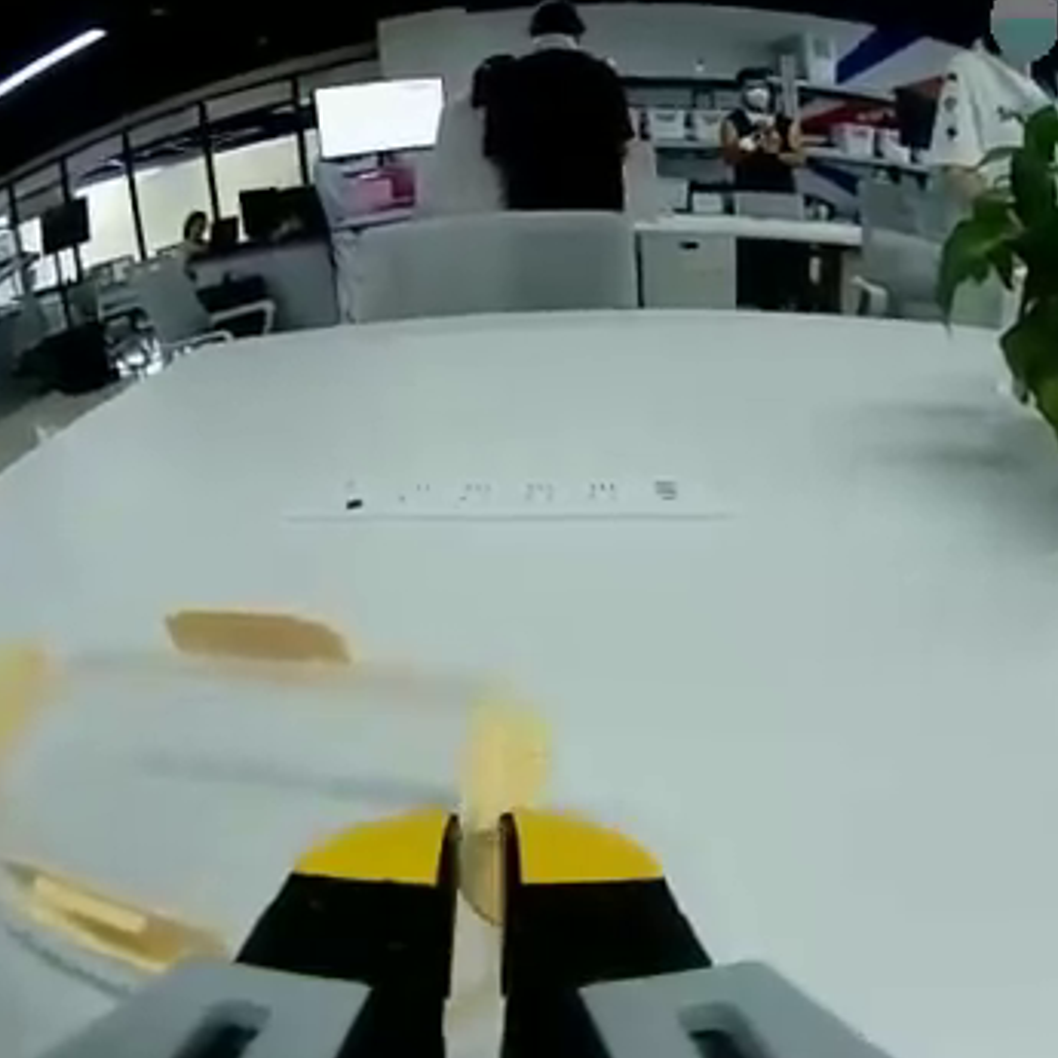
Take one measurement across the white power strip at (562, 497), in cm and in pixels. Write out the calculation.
Real span ≈ 27.6 cm
Edges: (314, 501), (709, 496)
Span in the image = √((709 - 314)² + (501 - 496)²) = 395 px
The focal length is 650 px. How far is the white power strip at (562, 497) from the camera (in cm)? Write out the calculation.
Depth = focal length · real span / span in the image = 650 · 27.6 / 395 = 45.4 cm
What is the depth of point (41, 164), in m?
3.915
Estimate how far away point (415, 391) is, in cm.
66.3
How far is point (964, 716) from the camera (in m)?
0.209
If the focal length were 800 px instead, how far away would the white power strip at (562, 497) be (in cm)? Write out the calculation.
Depth = focal length · real span / span in the image = 800 · 27.6 / 395 = 55.9 cm
